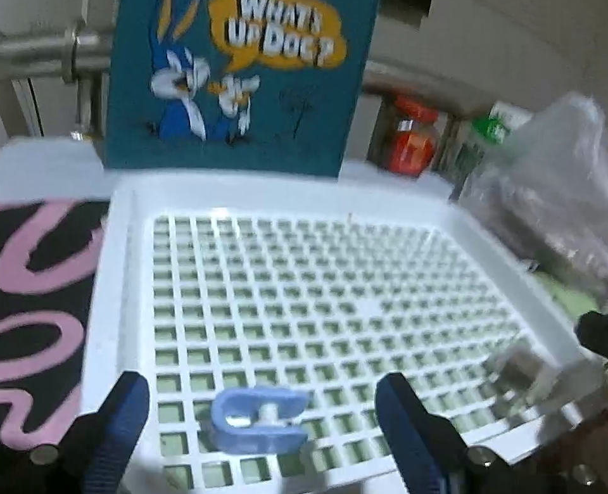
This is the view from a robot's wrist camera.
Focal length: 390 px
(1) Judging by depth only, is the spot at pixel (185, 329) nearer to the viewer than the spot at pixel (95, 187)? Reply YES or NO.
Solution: YES
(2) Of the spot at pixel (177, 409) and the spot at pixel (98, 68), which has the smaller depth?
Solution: the spot at pixel (177, 409)
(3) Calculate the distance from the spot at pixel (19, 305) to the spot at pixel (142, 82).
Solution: 244 mm
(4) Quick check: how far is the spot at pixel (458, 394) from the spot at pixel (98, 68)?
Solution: 469 mm
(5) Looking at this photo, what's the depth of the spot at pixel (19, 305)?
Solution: 183 mm
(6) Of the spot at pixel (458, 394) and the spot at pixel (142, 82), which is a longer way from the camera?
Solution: the spot at pixel (142, 82)
